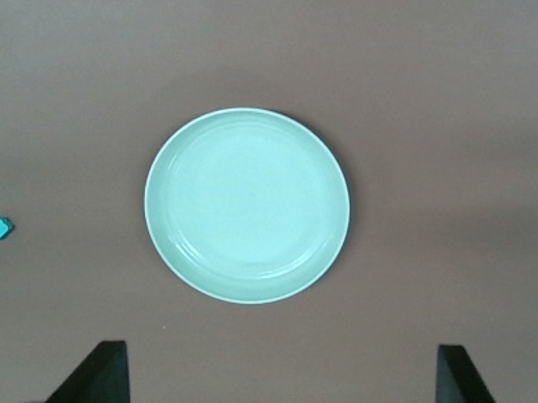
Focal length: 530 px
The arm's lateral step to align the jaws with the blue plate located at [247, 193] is 0.060 m left.
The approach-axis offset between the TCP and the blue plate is 0.364 m.
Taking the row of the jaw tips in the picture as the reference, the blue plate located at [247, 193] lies above it.
